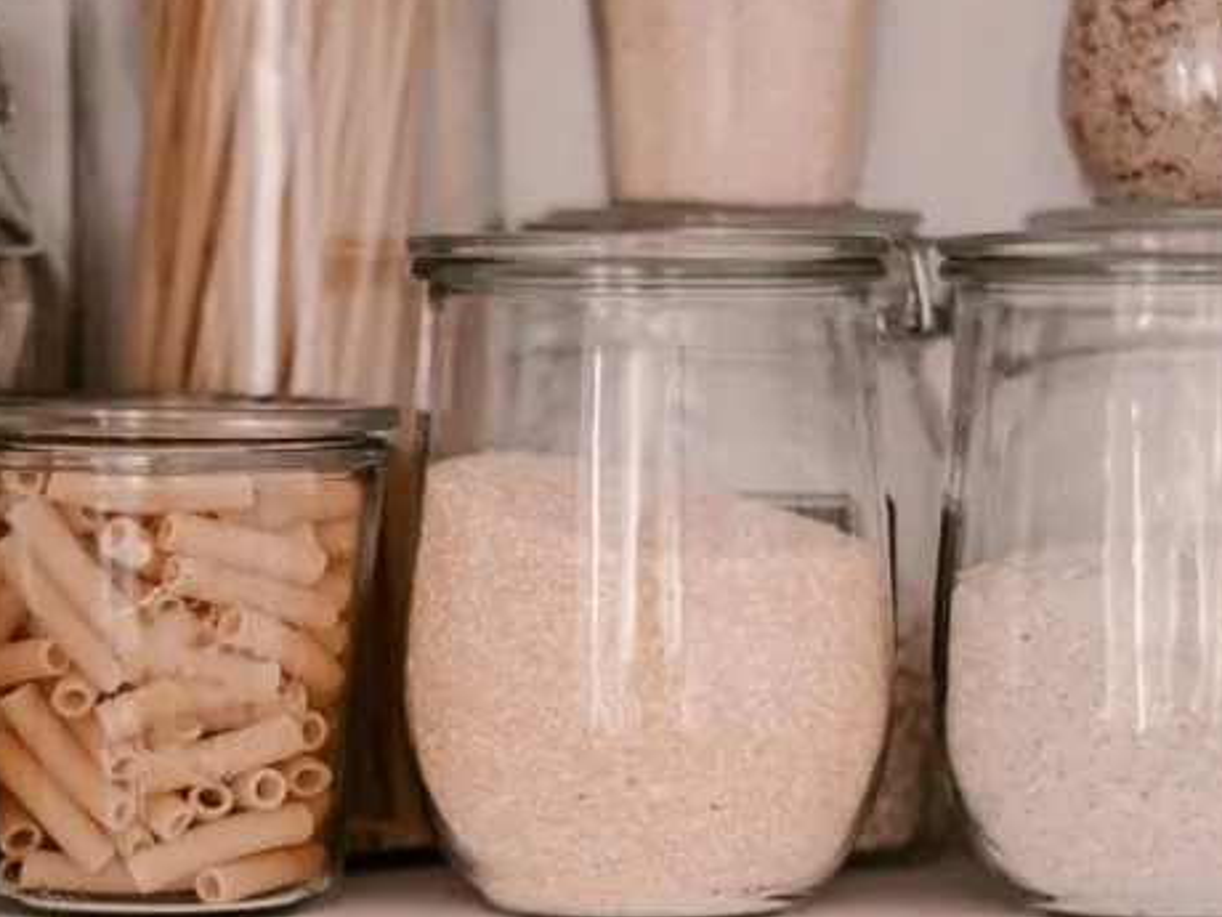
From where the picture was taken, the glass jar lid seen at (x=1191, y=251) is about 104.0 cm away.
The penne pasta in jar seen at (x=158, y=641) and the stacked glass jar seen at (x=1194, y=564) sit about 22.0 cm from each other.
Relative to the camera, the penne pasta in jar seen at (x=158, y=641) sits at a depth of 102.6 cm.
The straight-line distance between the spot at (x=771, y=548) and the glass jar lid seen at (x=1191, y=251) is 11.2 cm.
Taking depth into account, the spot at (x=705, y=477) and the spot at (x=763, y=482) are 1.6 cm apart.
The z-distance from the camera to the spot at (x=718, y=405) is 105.0 cm.
